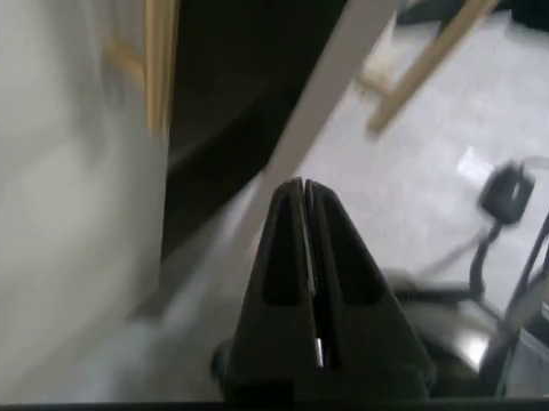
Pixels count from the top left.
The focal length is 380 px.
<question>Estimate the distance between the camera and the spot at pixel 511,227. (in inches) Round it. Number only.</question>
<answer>39</answer>
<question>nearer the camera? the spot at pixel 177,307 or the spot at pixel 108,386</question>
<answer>spot at pixel 108,386</answer>
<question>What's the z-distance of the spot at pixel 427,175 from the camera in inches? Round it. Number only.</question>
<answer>39</answer>
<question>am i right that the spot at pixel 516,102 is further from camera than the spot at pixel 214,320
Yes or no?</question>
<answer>yes</answer>
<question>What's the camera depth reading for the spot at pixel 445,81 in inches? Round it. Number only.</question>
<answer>47</answer>
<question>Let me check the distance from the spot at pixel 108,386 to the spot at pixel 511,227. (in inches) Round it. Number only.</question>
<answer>40</answer>
